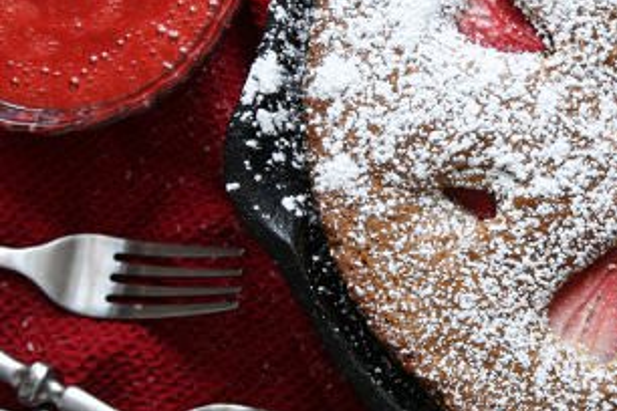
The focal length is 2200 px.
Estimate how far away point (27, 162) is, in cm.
68.9
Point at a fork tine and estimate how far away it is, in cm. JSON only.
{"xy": [166, 311], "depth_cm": 68.8}
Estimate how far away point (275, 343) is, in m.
0.697
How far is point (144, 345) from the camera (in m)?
0.691
